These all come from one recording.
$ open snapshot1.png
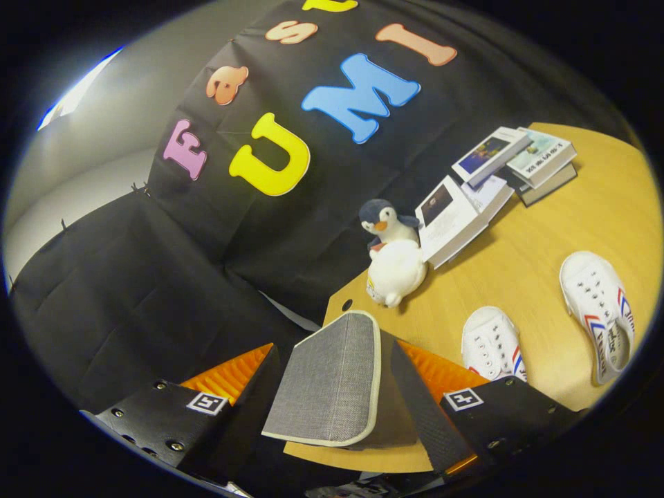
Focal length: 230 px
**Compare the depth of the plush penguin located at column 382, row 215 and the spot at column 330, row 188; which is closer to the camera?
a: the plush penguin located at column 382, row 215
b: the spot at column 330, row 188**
a

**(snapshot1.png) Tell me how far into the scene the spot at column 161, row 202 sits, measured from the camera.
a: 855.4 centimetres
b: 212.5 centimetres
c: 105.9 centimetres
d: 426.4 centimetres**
c

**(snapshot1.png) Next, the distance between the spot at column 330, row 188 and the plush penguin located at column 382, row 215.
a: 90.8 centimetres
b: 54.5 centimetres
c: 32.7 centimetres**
c

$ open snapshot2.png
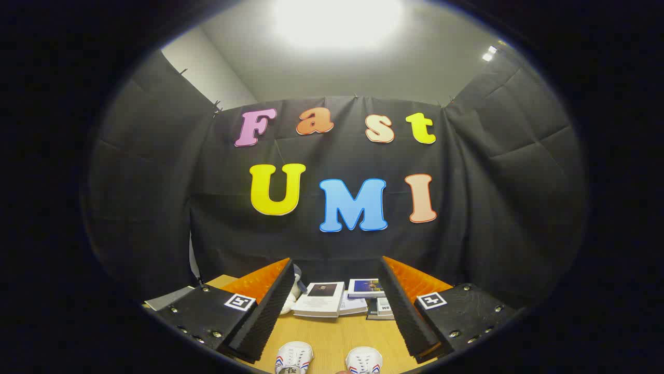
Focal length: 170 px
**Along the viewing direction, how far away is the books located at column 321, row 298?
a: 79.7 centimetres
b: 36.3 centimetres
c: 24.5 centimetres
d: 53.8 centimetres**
d

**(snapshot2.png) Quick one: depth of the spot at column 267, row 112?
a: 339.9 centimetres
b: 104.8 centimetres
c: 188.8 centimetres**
b

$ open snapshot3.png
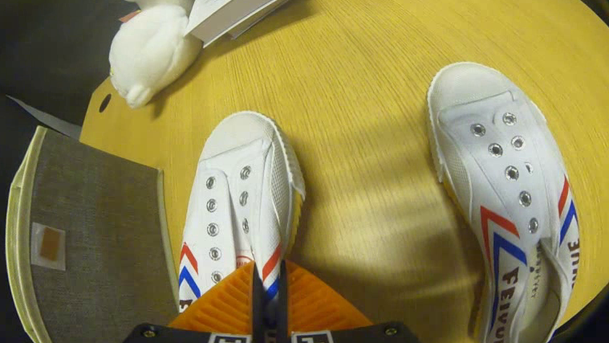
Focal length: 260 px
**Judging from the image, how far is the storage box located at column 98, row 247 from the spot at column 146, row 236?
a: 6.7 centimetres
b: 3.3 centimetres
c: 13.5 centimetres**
a

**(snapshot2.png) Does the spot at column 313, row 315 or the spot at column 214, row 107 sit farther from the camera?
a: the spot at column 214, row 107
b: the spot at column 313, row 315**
a

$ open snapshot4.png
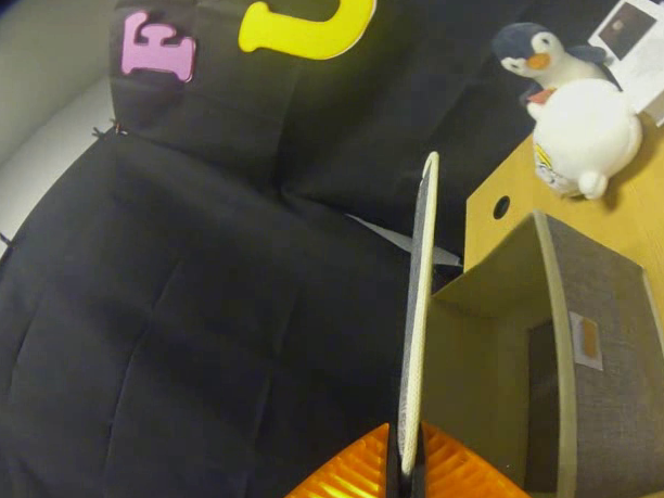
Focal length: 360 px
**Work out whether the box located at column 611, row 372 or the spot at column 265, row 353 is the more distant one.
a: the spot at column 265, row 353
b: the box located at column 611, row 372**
a

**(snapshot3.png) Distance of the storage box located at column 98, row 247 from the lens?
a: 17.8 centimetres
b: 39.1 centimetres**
a

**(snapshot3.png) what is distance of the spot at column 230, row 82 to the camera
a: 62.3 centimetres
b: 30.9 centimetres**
b

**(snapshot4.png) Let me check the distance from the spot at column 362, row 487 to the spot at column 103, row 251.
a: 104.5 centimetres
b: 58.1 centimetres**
a

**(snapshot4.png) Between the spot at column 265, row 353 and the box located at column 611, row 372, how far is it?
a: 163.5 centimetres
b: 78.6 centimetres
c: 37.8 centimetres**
b

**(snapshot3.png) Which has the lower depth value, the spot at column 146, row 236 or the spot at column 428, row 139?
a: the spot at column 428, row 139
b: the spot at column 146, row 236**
a

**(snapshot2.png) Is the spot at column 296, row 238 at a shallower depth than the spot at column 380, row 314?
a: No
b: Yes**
a

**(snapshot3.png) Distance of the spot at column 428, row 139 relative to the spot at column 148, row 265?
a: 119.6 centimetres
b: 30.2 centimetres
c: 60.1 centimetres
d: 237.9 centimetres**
b

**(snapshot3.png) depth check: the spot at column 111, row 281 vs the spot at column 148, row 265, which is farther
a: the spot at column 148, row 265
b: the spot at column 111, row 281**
a

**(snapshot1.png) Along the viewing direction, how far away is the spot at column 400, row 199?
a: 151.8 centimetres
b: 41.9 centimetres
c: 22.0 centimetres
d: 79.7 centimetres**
d

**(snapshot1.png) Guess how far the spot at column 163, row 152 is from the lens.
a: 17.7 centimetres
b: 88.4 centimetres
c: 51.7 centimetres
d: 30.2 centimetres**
b

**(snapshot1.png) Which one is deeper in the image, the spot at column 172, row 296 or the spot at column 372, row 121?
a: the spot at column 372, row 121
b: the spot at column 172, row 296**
b

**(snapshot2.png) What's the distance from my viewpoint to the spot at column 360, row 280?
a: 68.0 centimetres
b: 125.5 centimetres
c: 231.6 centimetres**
a

